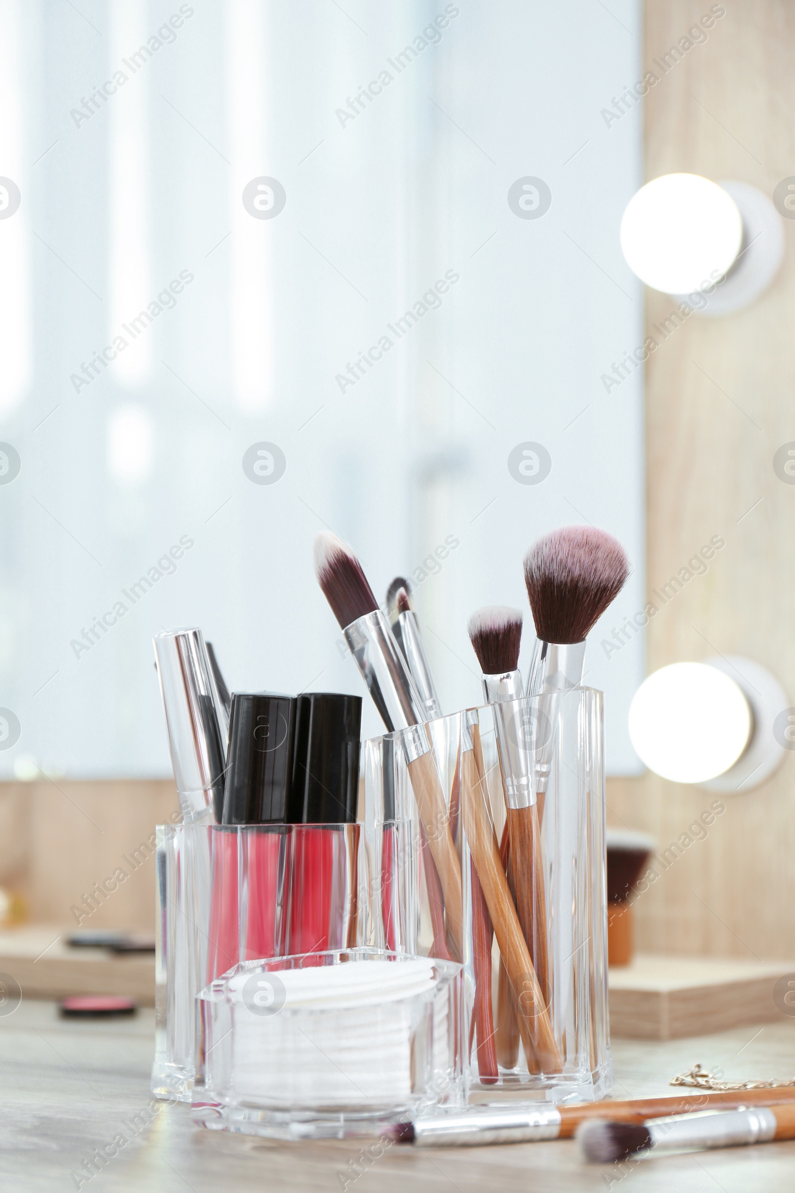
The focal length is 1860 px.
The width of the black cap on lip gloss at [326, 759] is 17 millimetres.
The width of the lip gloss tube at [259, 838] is 19 millimetres.
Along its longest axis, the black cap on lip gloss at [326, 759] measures 36 millimetres.
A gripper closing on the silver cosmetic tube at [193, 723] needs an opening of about 17 millimetres.
